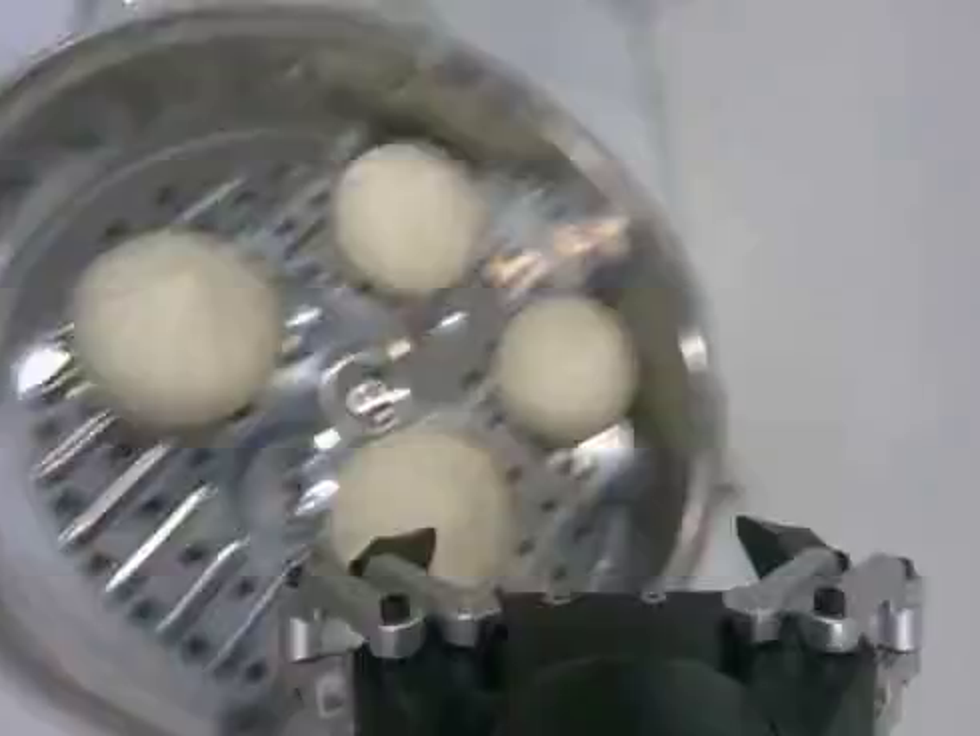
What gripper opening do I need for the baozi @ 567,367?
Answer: Around 7.2 centimetres
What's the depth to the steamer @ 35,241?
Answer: Around 25.5 centimetres
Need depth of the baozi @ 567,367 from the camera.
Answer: Around 32.7 centimetres
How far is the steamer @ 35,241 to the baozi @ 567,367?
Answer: Around 22.5 centimetres
